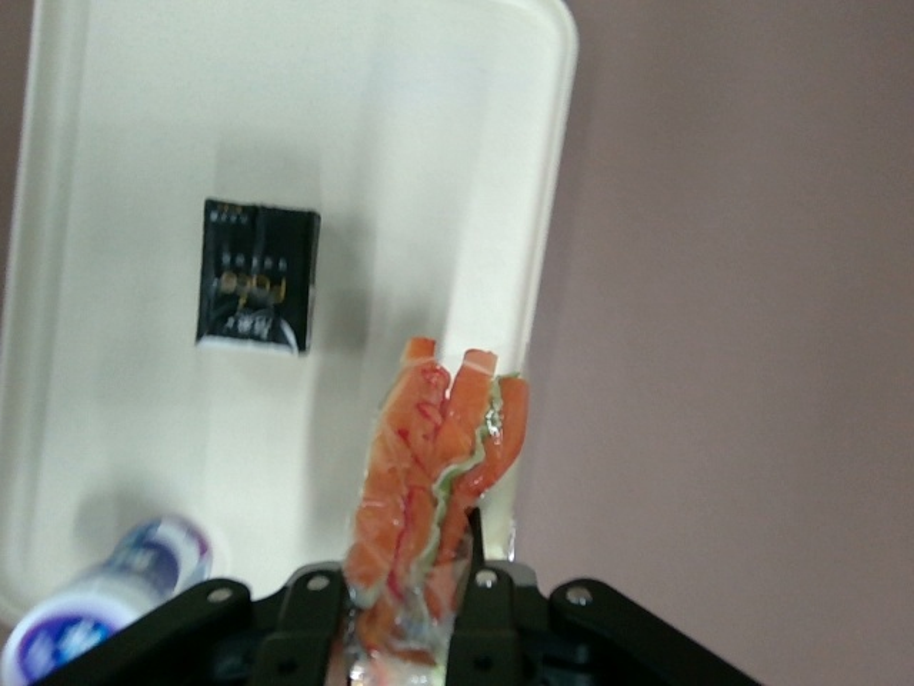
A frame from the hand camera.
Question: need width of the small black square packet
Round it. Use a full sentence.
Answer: A gripper closing on the small black square packet needs an opening of about 2 in.

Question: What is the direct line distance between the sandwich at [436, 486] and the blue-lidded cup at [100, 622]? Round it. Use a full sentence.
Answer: Measured point to point, the sandwich and the blue-lidded cup are 7 in apart.

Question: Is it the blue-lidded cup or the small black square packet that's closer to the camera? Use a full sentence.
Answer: Between the blue-lidded cup and the small black square packet, the one that comes first in depth is the blue-lidded cup.

